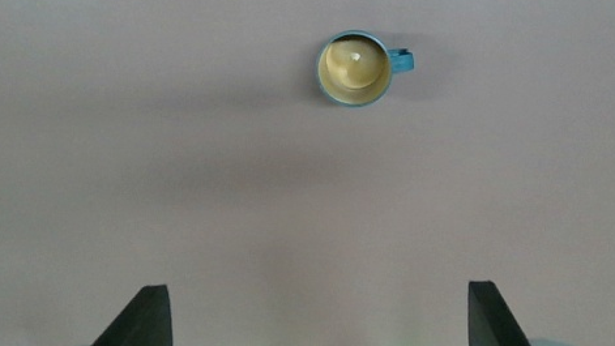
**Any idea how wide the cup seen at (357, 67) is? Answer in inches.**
3.6 in

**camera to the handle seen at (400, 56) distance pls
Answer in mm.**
600 mm

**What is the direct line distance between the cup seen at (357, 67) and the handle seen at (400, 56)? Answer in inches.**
2.2 in

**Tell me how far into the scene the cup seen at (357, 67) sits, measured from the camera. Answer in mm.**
620 mm

